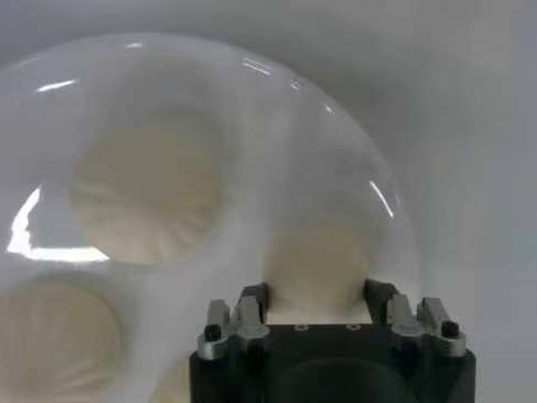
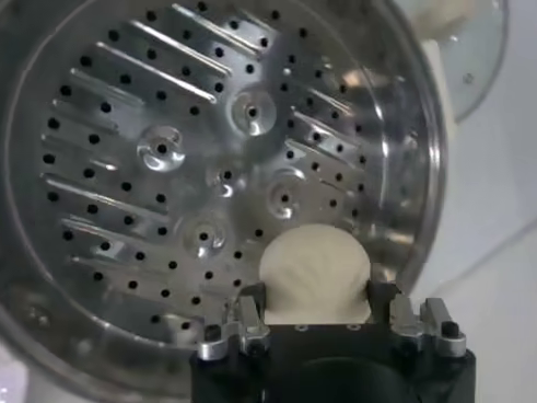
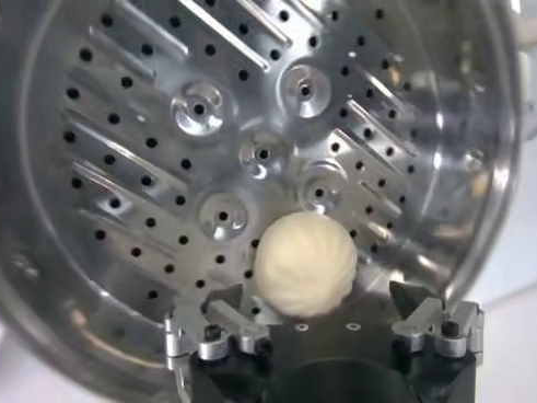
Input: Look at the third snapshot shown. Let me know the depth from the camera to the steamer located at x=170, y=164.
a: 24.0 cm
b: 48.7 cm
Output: a
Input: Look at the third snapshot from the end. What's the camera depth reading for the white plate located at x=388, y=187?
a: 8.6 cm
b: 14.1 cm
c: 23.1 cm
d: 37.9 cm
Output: c
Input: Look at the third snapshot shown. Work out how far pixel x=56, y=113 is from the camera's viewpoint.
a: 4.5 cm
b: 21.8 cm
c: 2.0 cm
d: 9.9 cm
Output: b
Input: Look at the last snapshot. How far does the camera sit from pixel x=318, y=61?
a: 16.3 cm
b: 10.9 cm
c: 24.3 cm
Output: c
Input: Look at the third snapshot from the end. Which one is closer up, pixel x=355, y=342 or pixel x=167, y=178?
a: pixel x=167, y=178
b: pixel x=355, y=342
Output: b
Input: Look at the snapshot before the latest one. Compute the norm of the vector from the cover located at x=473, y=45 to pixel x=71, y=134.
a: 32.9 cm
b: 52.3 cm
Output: b
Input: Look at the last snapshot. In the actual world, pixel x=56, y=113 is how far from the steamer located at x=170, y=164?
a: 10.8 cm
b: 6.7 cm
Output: b
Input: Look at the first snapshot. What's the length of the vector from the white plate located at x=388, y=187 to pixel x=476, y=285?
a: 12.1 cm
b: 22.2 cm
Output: a
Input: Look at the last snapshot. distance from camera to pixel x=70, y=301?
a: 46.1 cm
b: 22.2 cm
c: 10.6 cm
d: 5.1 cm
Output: b
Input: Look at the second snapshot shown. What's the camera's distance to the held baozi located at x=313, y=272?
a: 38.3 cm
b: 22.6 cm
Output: b
